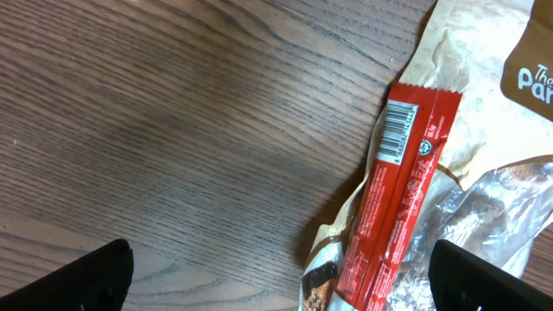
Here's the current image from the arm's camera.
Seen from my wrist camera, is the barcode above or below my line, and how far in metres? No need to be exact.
0.03 meters up

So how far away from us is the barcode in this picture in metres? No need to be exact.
roughly 0.15 meters

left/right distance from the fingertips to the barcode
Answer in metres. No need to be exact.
0.07 meters to the right

